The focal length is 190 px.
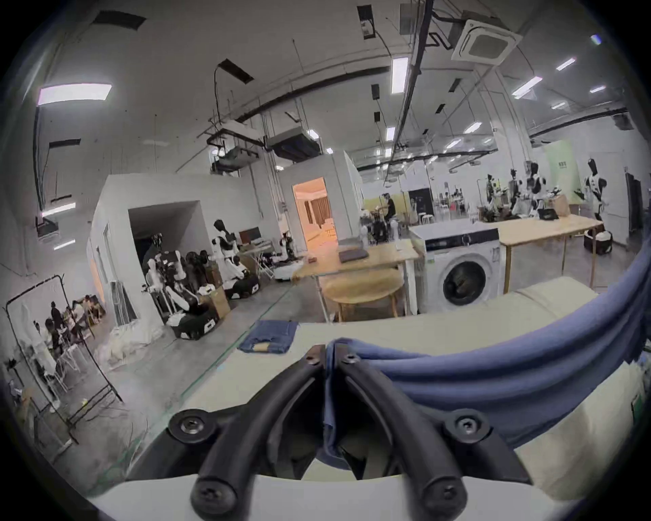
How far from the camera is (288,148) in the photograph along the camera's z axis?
15.213ft

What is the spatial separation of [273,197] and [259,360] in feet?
18.460

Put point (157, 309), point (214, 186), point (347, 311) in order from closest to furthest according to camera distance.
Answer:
point (347, 311) < point (157, 309) < point (214, 186)

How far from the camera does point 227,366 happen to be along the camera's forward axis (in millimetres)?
718

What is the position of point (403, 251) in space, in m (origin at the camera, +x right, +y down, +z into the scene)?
(0.572, -0.069, 1.356)

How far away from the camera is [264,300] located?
120.75 inches

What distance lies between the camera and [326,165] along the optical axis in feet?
18.616

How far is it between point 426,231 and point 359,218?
472.7 centimetres

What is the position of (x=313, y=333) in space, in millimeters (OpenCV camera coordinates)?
(-63, 355, 903)

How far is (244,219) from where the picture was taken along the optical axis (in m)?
5.333

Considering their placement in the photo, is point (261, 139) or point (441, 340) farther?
point (261, 139)

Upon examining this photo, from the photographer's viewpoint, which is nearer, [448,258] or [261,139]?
[448,258]

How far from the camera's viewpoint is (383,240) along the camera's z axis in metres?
2.499

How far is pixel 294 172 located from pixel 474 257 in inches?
239.44

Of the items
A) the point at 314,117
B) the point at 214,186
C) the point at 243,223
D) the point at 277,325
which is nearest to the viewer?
the point at 277,325

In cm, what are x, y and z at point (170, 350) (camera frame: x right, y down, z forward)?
(-212.5, 121.4, 188.3)

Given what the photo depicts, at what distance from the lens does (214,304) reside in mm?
2507

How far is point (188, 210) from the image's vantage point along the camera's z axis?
406.7 cm

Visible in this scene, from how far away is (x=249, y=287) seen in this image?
3.335 meters

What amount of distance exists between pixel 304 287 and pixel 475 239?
268.6 centimetres

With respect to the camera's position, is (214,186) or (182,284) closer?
(182,284)

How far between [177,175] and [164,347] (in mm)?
3667

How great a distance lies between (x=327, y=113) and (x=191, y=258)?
6791mm
